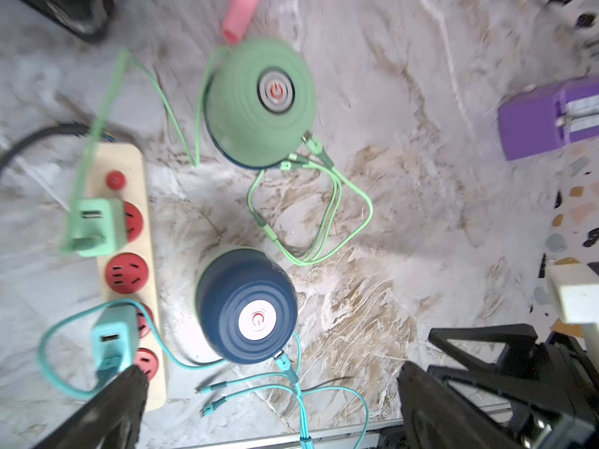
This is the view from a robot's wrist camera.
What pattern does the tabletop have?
It has a marble pattern with grey and brown veins.
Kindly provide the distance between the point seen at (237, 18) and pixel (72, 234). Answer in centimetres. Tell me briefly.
My estimate is 24.4 centimetres.
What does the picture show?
A gripper's view of a marbled surface holding two round devices with power buttons, one green and one navy, along with charging cables, a power strip with plugged-in adapters, and a purple object.
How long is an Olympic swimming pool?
50 metres
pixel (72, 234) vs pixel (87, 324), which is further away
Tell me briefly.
Pixel (87, 324) is the more distant one.
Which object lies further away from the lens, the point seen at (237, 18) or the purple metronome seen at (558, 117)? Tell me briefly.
The purple metronome is the farther one.
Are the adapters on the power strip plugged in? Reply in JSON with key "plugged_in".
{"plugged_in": true}
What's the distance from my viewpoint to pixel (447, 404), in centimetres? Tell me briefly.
It's about 7.4 centimetres away.
